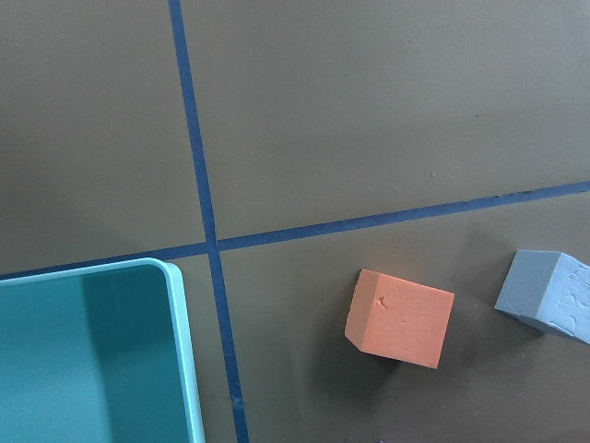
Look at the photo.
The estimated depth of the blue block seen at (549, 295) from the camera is 34.3 cm.
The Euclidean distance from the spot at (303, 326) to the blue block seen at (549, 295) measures 20.2 cm.
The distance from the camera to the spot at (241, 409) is 36.9 cm.
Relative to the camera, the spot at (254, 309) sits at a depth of 37.2 cm.
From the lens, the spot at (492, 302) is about 39.9 cm away.
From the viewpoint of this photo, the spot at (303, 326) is 37.7 cm away.
